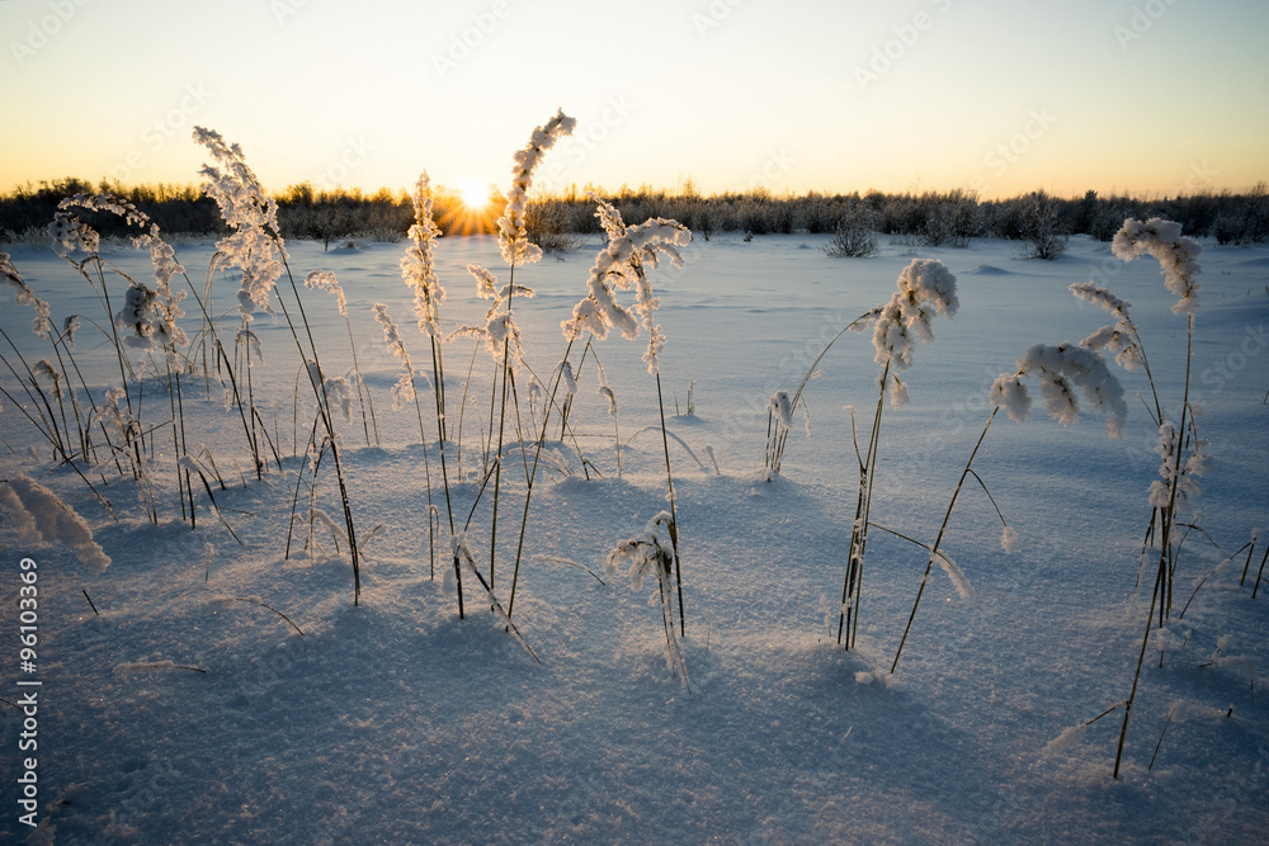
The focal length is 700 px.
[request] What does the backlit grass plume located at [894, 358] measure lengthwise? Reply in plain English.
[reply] Along its longest axis, the backlit grass plume located at [894, 358] measures 544 millimeters.
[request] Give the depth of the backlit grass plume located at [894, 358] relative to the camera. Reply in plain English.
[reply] The z-distance from the camera to the backlit grass plume located at [894, 358] is 968 millimeters.
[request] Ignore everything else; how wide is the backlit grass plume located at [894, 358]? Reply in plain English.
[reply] Side to side, the width of the backlit grass plume located at [894, 358] is about 158 millimeters.
